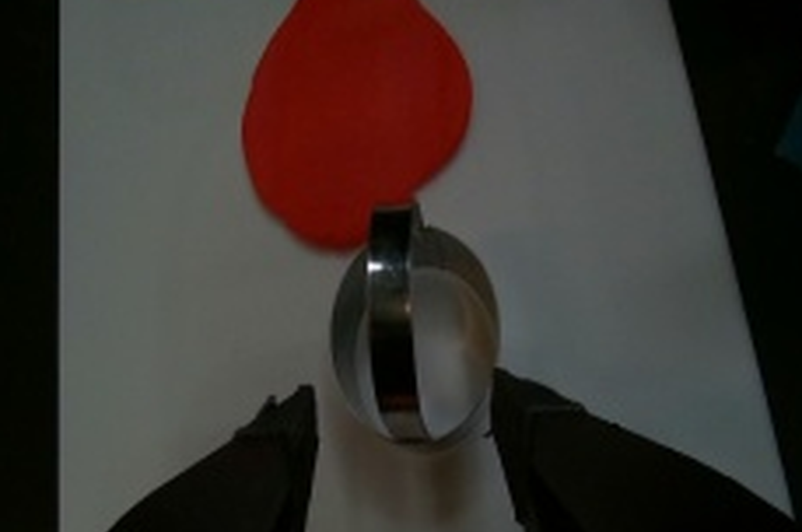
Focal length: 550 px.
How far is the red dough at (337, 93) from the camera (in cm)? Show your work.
Real size: about 8.6 cm
Edges: (275, 36), (427, 176)
Apparent size = sqrt((427 - 275)^2 + (176 - 36)^2) = 207 px
Depth = focal length * real size / apparent size = 550 * 8.6 / 207 = 22.9 cm
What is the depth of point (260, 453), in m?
0.105
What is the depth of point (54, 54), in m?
0.290
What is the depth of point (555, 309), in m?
0.209
